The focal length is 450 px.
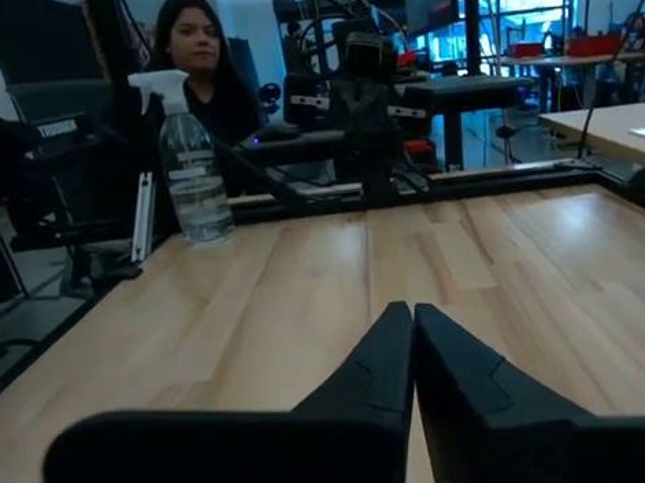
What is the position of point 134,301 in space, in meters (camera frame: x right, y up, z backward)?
(-0.228, -0.074, -0.570)

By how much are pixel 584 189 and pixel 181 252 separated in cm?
64.7

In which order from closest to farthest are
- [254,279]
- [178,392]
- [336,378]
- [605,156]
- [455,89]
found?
[336,378]
[178,392]
[254,279]
[605,156]
[455,89]

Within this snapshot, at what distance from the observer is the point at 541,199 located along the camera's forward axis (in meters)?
0.672

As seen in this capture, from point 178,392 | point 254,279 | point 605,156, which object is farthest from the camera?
point 605,156

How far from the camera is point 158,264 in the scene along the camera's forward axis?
0.671m

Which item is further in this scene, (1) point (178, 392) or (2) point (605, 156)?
(2) point (605, 156)

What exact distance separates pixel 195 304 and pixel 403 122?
1.116 ft

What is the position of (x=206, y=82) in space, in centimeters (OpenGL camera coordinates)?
(-37.4, 51.6, -149.2)

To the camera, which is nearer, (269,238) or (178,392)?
(178,392)

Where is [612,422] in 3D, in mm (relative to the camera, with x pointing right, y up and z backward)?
(23, -14, -33)

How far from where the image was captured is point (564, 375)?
0.319 m

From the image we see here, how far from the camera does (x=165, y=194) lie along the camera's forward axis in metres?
0.767

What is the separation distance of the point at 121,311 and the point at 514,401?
1.832 ft

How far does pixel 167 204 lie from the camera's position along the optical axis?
77.7 cm

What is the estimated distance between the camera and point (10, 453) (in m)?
0.355

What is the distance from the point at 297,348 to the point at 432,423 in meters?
0.340

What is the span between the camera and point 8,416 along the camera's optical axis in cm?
39.8

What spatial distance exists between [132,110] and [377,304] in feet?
1.596

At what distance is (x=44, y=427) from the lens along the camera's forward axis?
1.235 ft

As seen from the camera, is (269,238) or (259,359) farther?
(269,238)

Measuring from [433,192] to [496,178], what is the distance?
129 millimetres

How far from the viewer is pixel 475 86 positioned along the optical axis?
1094 mm
